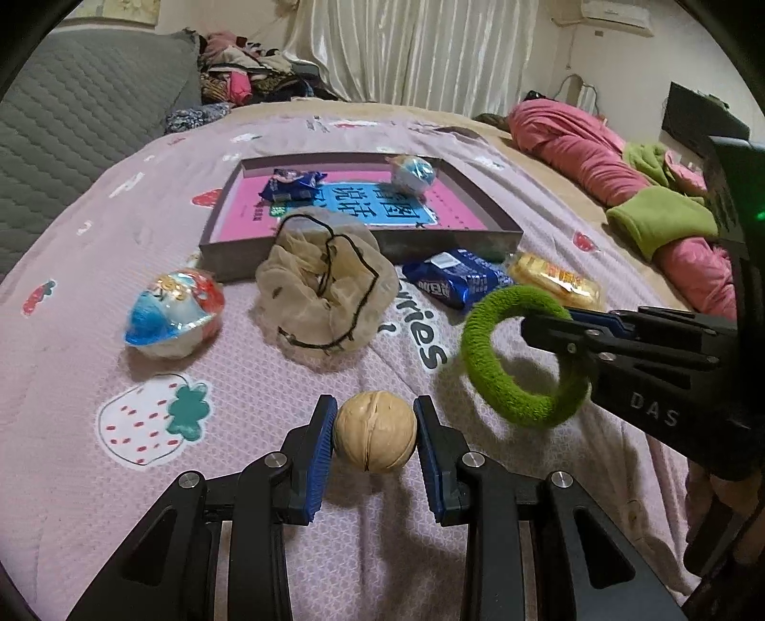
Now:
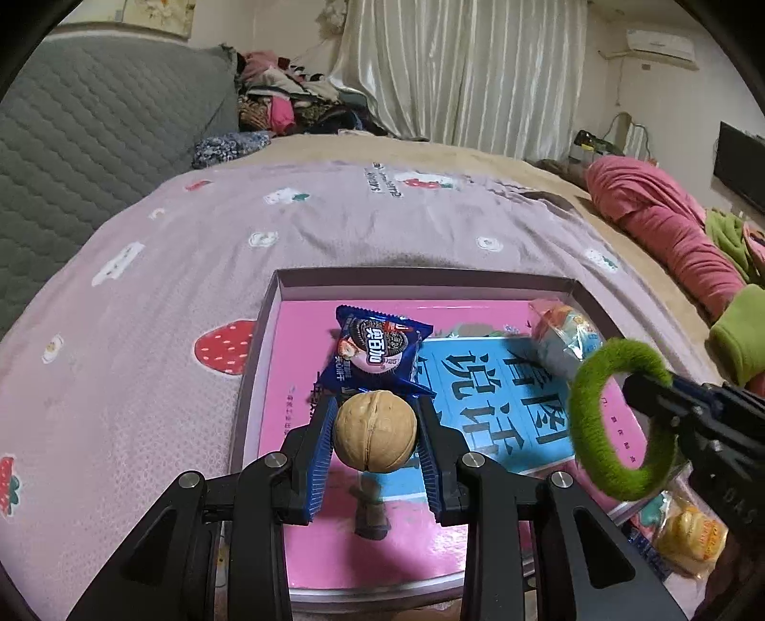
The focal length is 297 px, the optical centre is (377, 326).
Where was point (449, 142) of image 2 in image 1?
[397, 103]
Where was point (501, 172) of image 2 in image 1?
[426, 119]
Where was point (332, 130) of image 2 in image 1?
[285, 98]
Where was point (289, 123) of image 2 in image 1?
[246, 94]
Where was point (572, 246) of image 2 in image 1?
[462, 154]
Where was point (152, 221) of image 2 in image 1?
[147, 162]
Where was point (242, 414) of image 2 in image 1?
[219, 199]
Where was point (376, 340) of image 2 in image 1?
[290, 174]
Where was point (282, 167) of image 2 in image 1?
[241, 124]
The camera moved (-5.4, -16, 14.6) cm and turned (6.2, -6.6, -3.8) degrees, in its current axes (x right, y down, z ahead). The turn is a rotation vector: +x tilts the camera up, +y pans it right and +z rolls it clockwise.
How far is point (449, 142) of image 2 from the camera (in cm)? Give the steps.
In image 1: (397, 103)
Lens distortion: too large to triangulate
Estimated depth ≈ 208.4 cm
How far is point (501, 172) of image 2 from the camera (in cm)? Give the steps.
In image 1: (426, 119)
Lens distortion: too large to triangulate
Estimated depth ≈ 84.1 cm
